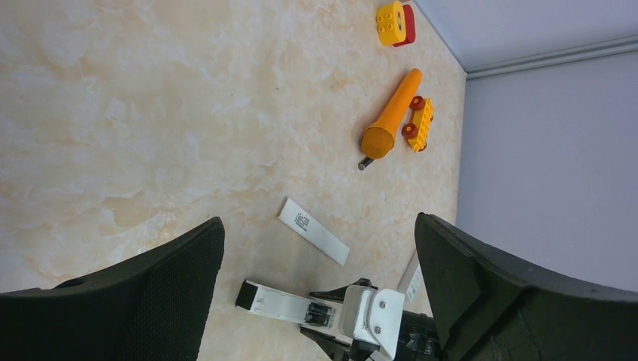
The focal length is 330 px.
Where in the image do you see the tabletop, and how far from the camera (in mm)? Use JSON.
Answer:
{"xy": [150, 113], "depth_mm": 271}

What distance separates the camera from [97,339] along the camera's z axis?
61 millimetres

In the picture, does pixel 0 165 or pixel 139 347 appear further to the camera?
pixel 0 165

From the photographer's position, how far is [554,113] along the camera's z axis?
0.799 metres

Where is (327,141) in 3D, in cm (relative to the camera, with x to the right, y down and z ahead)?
(0.5, -5.3, 44.6)

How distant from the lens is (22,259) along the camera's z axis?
211 mm

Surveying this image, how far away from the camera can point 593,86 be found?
759 millimetres

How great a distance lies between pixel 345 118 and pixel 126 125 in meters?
0.294

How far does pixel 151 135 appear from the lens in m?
0.272

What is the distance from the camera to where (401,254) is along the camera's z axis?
618 millimetres

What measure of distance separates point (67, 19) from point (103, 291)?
252mm

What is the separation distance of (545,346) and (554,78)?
963 millimetres

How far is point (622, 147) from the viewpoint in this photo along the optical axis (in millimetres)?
707

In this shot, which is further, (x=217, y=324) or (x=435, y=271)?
(x=217, y=324)

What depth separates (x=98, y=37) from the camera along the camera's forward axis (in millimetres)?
241

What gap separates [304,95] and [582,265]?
0.737m

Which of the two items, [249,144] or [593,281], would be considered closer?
[249,144]

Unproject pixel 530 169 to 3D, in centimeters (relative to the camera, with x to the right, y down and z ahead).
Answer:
(51.8, -2.8, 81.2)
